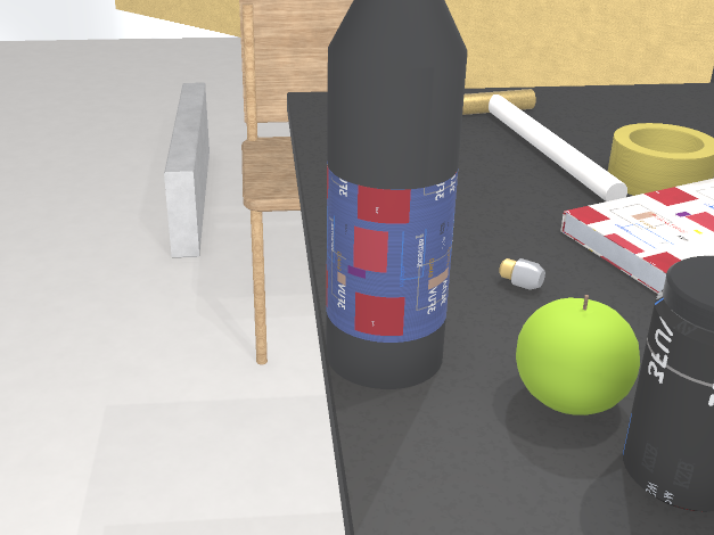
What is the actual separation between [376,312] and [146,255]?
7.222ft

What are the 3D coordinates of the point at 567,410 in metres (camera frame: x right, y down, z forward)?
(0.138, 0.094, 0.575)

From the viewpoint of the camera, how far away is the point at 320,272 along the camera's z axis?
76.1 centimetres

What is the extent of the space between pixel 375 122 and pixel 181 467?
4.863 feet

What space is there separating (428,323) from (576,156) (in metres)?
0.427

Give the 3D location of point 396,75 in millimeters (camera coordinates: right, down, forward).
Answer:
(23, -113, 505)

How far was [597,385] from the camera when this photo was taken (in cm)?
55.6

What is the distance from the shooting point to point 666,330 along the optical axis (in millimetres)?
482

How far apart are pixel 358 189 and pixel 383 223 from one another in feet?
0.090

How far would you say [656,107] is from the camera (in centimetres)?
117.6

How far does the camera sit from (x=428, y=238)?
0.565 meters

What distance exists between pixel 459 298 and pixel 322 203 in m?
0.222

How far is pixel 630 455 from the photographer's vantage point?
535 millimetres

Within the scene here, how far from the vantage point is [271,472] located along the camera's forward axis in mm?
1847

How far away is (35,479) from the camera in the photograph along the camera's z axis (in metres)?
1.807

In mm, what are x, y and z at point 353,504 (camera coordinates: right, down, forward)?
(-2, 141, 517)

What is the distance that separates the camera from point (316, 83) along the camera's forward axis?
2252 millimetres
